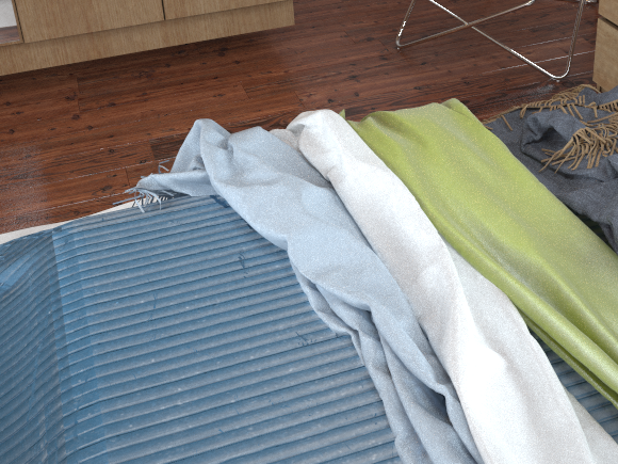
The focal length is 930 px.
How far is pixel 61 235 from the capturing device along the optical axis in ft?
6.26

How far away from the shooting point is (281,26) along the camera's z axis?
3.15 m

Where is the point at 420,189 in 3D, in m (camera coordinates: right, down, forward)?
(0.21, -0.08, 1.78)

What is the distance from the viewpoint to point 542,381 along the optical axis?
1398 mm

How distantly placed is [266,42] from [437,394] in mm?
2123

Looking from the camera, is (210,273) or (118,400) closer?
(118,400)

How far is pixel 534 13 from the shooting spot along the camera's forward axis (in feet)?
11.2

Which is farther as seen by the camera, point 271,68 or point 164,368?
point 271,68

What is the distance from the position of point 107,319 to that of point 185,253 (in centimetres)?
21

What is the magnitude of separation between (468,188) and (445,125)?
0.79 ft

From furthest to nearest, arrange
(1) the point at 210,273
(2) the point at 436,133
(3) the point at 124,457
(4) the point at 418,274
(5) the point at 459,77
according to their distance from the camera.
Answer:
(5) the point at 459,77 > (2) the point at 436,133 > (1) the point at 210,273 > (4) the point at 418,274 > (3) the point at 124,457

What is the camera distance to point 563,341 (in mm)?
1444

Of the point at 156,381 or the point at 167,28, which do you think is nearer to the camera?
the point at 156,381

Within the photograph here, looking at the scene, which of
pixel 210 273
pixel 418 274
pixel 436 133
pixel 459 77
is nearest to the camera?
pixel 418 274

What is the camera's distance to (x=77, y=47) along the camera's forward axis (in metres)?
2.99

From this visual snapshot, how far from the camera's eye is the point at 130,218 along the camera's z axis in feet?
6.34

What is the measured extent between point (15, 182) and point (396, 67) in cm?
127

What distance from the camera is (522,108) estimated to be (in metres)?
2.17

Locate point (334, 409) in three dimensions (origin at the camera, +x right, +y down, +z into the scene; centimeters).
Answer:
(4, 26, 147)

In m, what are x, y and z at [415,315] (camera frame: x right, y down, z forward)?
(0.18, 0.14, 1.60)

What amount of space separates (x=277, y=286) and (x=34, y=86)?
5.85 feet

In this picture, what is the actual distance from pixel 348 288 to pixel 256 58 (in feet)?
5.90

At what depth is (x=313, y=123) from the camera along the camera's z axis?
2017mm
